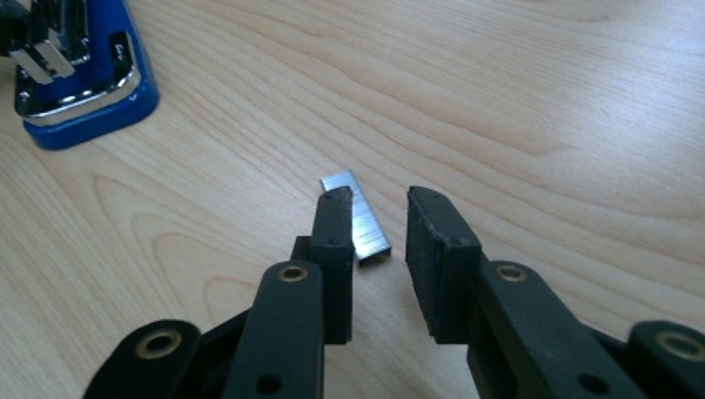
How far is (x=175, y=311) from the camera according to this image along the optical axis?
0.401ft

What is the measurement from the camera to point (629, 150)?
0.14 metres

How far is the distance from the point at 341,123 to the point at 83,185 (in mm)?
114

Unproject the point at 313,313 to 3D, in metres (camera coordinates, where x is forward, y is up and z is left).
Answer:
(0.060, -0.019, 0.006)

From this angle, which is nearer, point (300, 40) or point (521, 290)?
point (521, 290)

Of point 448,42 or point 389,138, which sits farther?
point 448,42

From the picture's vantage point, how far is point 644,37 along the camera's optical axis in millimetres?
180

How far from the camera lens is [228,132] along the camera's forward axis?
0.540 feet

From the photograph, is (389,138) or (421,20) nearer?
(389,138)

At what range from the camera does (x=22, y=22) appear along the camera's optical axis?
0.17 meters

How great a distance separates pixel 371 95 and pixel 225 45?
0.299ft

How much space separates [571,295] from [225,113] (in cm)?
15.9

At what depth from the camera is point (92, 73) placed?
167 mm

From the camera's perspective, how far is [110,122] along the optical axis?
166mm

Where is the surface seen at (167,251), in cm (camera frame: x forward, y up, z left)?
(13.4, -2.0, 6.9)

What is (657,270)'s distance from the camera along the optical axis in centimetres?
11.9

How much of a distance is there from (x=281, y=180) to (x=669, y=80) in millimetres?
180
